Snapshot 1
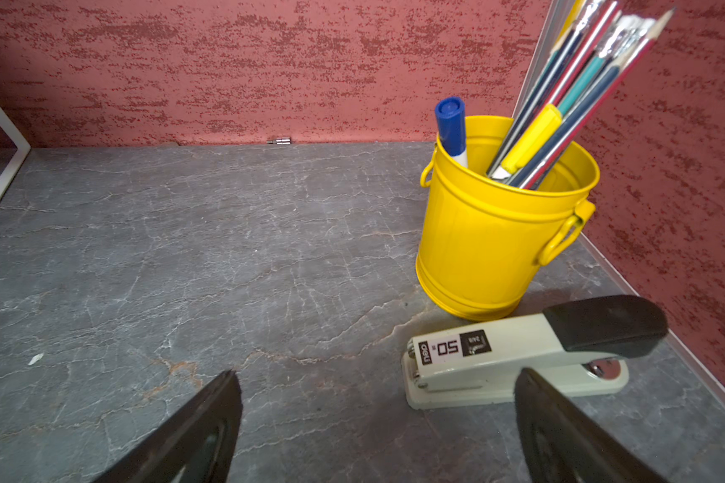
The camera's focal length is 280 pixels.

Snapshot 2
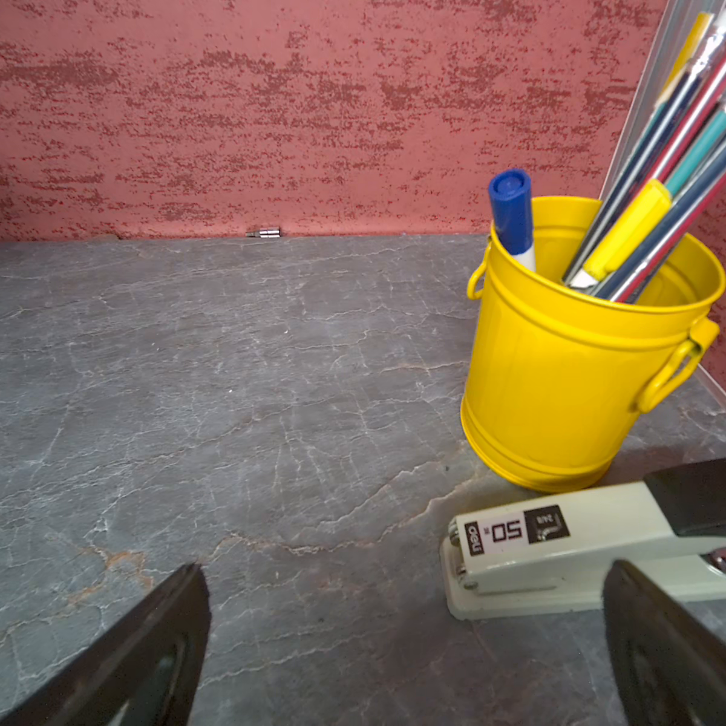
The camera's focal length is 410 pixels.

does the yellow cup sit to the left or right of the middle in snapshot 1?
Right
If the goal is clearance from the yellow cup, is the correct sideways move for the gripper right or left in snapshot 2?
Left
